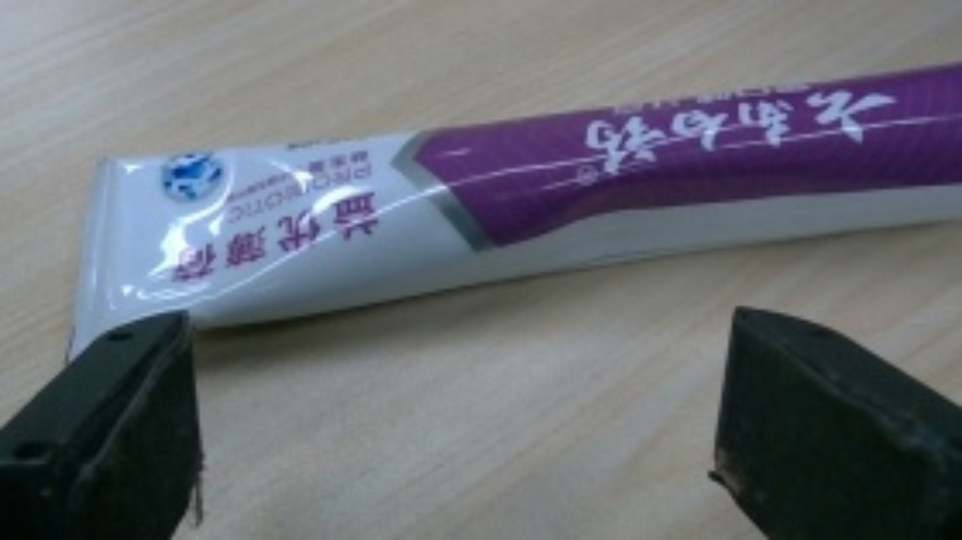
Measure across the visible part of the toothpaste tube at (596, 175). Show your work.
True size: about 2.8 cm
Edge pixels: (587, 113), (609, 259)
Apparent size = sqrt((609 - 587)^2 + (259 - 113)^2) = 148 px
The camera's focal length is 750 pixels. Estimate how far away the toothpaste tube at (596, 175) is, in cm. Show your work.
Depth = focal length * true size / apparent size = 750 * 2.8 / 148 = 14.2 cm
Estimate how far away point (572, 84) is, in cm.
17.8
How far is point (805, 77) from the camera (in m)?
0.180
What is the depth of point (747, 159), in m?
0.130
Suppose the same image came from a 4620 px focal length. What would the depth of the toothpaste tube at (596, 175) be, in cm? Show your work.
Depth = focal length * true size / apparent size = 4620 * 2.8 / 148 = 87.4 cm
